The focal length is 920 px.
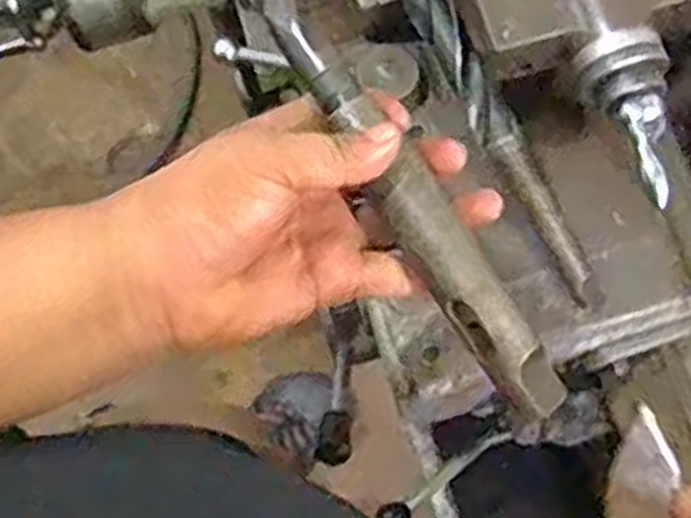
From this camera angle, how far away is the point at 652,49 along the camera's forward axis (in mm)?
510

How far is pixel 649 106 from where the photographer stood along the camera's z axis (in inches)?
20.07

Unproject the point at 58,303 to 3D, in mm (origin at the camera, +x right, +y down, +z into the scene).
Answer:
(-105, 16, 349)

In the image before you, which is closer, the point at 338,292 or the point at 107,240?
the point at 107,240

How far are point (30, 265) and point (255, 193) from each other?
85 mm

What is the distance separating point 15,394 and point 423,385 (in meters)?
0.291

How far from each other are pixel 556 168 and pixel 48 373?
0.372 meters

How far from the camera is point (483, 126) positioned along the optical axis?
23.09 inches

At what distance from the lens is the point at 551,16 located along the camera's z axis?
0.517 meters

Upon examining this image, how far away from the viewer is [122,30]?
67.1 cm

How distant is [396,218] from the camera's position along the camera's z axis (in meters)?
0.385

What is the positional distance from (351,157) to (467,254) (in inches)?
2.53

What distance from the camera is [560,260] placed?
58.2 cm

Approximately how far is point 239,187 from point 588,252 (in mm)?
323

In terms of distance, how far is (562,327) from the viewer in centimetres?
59.6

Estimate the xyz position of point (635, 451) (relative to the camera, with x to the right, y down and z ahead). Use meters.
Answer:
(0.120, 0.079, 0.380)

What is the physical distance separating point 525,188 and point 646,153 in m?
0.106

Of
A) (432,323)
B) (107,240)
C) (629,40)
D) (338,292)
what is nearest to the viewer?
(107,240)

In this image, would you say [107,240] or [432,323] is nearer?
[107,240]

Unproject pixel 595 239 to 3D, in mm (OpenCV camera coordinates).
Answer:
(166, -13, 602)

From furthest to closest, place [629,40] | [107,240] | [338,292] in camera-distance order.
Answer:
[629,40] > [338,292] > [107,240]

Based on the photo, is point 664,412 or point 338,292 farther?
point 664,412

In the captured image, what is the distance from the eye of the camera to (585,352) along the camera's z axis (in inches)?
23.39
